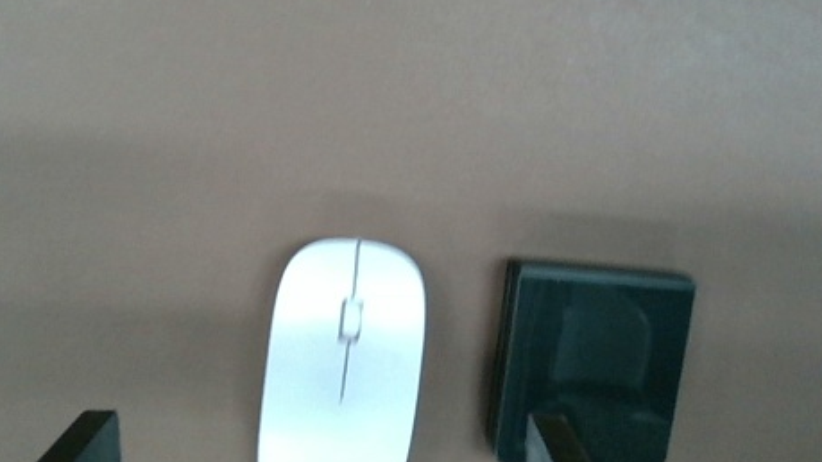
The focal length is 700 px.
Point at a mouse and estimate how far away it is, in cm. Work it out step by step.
Pixel: (348, 323)
Endpoints: (265, 370), (418, 387)
Size in the image = √((418 − 265)² + (387 − 370)²) = 154 px
Actual size ≈ 5.6 cm
Depth = focal length × actual size / size in the image = 700 × 5.6 / 154 = 25.5 cm
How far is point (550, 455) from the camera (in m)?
0.133
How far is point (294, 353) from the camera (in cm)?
25.0
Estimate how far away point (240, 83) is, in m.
0.260
